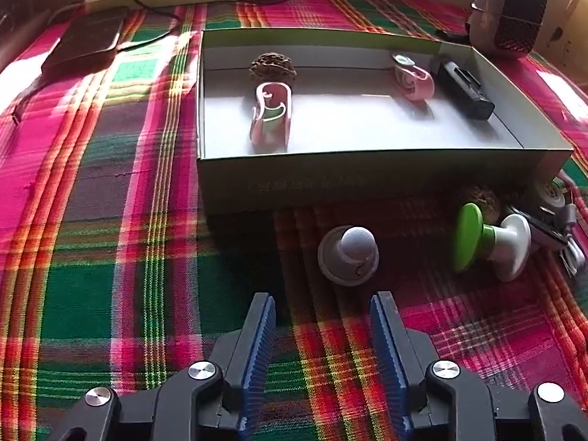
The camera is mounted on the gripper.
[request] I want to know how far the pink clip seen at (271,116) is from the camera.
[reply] 0.206 m.
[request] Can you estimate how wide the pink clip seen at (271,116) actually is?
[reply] 0.023 m.
